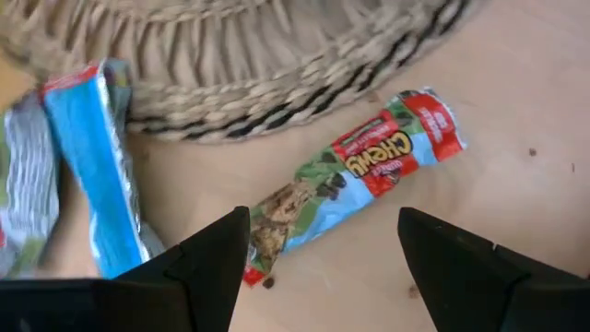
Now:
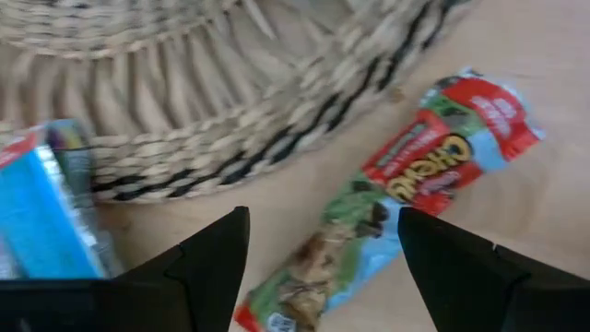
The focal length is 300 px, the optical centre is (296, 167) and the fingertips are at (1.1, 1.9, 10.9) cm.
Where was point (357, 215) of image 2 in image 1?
[321, 178]
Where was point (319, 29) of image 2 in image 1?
[324, 34]
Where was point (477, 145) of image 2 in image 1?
[416, 143]
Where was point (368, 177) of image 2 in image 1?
[333, 151]
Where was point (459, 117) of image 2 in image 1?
[407, 120]
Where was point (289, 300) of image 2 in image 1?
[256, 232]
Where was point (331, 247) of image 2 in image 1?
[296, 198]
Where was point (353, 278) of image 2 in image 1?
[309, 227]
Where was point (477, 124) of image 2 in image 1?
[419, 128]
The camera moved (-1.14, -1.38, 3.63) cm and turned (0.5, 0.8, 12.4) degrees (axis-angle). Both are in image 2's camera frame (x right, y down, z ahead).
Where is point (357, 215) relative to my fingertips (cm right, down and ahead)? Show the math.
Same point in image 1: (321, 178)
Lens distortion: small
With the camera's turn undone = (321, 178) rotated by (-0.5, -0.8, -12.4) degrees = (319, 175)
Disparity in y = 175 - 215 = -40 px
Pixels from centre = 175 - 167 = 8 px
Depth = (focal length * move down - pixels from centre * move ahead) / disparity = (300 * (-1.38) - 8 * 3.63) / (-40) = (-414 - 29.04) / (-40) = -443.04 / (-40) = 11.1 cm
Right of the camera = (x - centre x) * depth / focal length = (357 - 296) * 11.1 / 300 = 2.3 cm
Down from the camera = (y - centre y) * depth / focal length = (215 - 167) * 11.1 / 300 = 1.8 cm
From the fingertips = (right, down, depth) - fingertips = (2.3, 1.8, 11.1) - (1.1, 1.9, 10.9) = (1.2, -0.1, 0.2) cm
If I closed now, would that point be between the fingertips? yes
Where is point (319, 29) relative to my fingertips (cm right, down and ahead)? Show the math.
Same point in image 1: (324, 34)
Lens distortion: small
With the camera's turn undone = (324, 34) rotated by (-0.5, -0.8, -12.4) degrees = (291, 35)
Disparity in x = 291 - 319 = -28 px
Pixels from centre = 291 - 296 = -5 px
Depth = (focal length * move right - pixels from centre * move ahead) / disparity = (300 * (-1.14) - (-5) * 3.63) / (-28) = (-342 - (-18.15)) / (-28) = -323.85 / (-28) = 11.6 cm
Right of the camera = (x - centre x) * depth / focal length = (319 - 296) * 11.6 / 300 = 0.9 cm
Down from the camera = (y - centre y) * depth / focal length = (29 - 167) * 11.6 / 300 = -5.3 cm
From the fingertips = (right, down, depth) - fingertips = (0.9, -5.3, 11.6) - (1.1, 1.9, 10.9) = (-0.2, -7.2, 0.7) cm
If I closed now, would that point be between the fingertips? no
